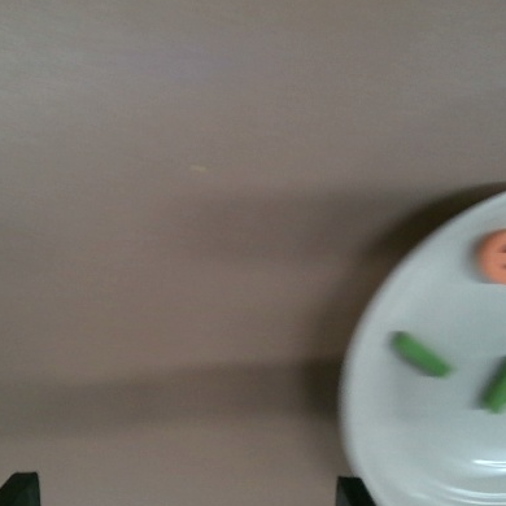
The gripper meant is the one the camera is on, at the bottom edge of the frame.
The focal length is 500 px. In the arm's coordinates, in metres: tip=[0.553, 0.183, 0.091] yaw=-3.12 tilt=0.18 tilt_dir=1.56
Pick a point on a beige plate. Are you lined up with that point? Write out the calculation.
Beige plate: at (417, 471)
Spot straight below the gripper: (203, 366)
Offset right in the picture ≈ 0.115 m
Offset up in the picture ≈ -0.061 m
Picture right, in the arm's axes = (cos(yaw), sin(yaw)) = (cos(-3.12), sin(-3.12)) = (-1.000, -0.022)
Picture up, in the arm's axes = (-sin(yaw), cos(yaw)) = (0.022, -1.000)
Move = offset right * picture right + offset up * picture up = 0.115 * (-1.000, -0.022) + (-0.061) * (0.022, -1.000) = (-0.116, 0.058) m
New position = tip + move = (0.553, 0.183) + (-0.116, 0.058) = (0.437, 0.241) m
Distance to move = sqrt((-0.116)^2 + 0.058^2) = 0.130 m
Lined up (within 0.02 m)? 0.130 >= 0.02, so no
